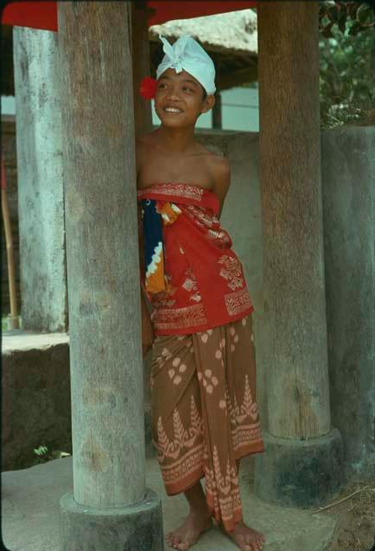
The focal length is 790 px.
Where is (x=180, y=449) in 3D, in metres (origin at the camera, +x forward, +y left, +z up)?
(3.17, 0.03, -0.70)

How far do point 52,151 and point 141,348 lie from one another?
2.62 m

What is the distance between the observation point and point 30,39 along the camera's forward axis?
17.6 ft

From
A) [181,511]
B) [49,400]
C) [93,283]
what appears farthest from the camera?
[49,400]

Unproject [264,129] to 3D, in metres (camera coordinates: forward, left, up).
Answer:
(3.83, -0.37, 0.71)

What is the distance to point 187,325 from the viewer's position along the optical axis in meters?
3.18

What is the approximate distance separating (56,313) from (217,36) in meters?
4.28

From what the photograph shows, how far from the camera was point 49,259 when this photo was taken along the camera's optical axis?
17.3ft

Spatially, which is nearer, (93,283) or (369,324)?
(93,283)

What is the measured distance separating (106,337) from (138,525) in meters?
0.70

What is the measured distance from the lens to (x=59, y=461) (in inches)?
176

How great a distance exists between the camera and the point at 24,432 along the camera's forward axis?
16.3 ft

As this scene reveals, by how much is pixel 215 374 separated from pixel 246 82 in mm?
7159

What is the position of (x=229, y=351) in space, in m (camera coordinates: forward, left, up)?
(3.25, -0.17, -0.31)

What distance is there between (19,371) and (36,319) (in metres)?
0.55

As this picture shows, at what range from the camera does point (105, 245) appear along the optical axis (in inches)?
113

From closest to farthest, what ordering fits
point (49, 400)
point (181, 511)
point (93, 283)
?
point (93, 283) < point (181, 511) < point (49, 400)

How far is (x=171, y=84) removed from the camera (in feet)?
10.3

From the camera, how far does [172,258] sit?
319cm

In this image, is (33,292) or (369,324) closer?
(369,324)

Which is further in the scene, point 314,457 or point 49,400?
point 49,400

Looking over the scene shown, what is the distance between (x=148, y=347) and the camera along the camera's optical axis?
3339 mm

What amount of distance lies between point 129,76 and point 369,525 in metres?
2.35
